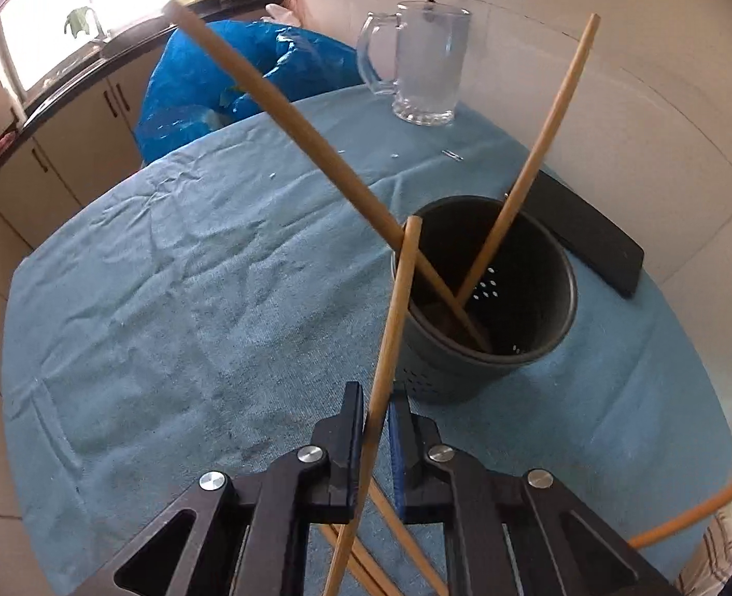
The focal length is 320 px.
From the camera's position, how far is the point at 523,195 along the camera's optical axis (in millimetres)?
128

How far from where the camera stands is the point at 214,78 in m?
0.465

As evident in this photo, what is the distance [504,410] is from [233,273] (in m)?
0.222

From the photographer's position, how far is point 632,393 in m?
0.184

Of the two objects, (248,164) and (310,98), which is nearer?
(248,164)

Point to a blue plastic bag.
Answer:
(234, 80)

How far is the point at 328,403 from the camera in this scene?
0.190 meters

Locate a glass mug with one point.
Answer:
[425,65]

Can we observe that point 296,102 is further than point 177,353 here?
Yes

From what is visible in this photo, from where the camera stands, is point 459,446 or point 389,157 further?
point 389,157

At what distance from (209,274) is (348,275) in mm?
113

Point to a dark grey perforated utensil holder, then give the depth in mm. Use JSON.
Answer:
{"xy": [486, 299], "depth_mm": 182}

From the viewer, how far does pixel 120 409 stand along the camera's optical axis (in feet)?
0.586

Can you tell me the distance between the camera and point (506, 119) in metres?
0.439

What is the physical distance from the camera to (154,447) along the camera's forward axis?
16.8cm

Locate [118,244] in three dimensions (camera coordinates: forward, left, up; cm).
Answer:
(25.5, 25.9, 5.8)

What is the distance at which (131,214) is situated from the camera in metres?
0.275

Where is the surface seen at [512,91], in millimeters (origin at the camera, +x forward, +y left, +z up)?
(393, -231, 334)

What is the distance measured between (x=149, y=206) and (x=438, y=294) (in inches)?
12.53

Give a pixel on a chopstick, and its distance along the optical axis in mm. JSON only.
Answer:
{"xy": [378, 407], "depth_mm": 103}

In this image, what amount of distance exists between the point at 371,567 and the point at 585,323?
23.8cm
